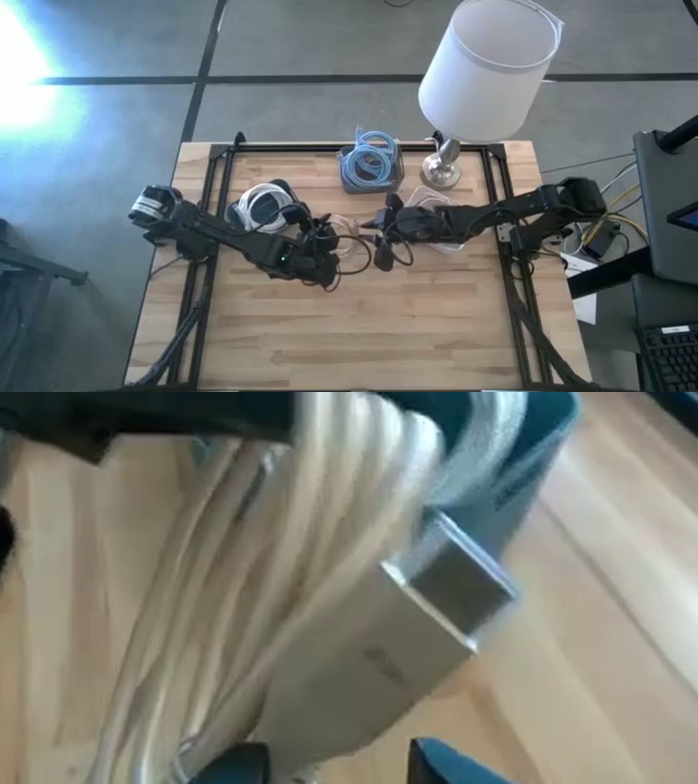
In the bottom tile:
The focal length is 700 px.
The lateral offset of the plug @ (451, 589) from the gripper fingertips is 0.5 inches to the right.
